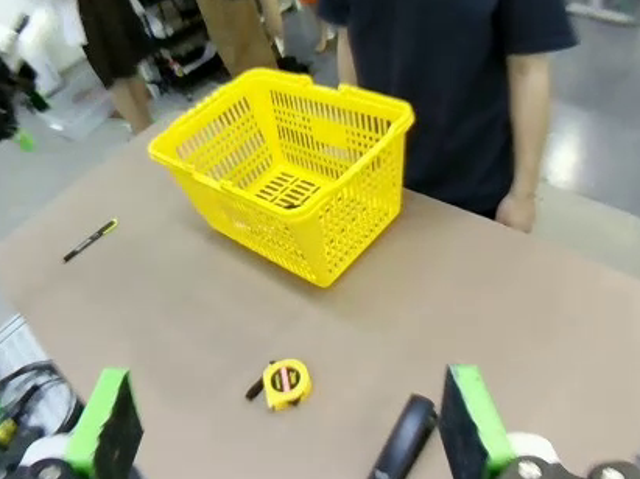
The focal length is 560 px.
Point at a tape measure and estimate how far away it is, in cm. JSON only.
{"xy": [282, 384], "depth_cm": 68.4}
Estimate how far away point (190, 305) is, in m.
0.856
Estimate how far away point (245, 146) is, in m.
0.992
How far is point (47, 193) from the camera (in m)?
3.021
